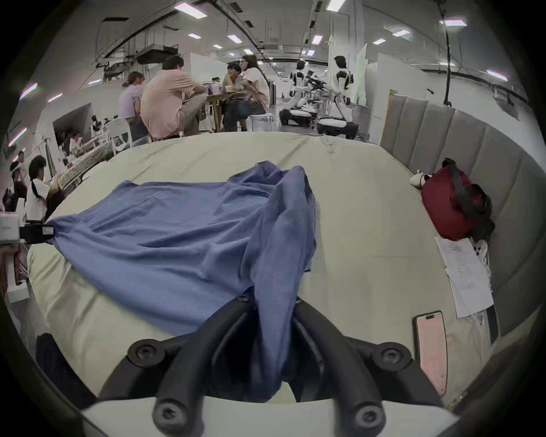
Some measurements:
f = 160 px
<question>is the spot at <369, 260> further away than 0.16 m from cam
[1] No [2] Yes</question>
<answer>2</answer>
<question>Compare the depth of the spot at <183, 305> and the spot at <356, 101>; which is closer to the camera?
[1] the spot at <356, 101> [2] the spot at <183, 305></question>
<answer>2</answer>
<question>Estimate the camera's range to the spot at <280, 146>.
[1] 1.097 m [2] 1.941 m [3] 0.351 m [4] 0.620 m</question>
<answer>4</answer>
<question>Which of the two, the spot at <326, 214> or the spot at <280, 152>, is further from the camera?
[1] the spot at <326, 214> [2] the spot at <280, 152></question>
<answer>2</answer>
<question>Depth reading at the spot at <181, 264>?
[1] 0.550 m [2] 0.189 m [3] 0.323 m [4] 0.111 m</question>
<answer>2</answer>
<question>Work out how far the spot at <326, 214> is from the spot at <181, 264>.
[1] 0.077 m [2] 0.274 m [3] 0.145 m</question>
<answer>2</answer>
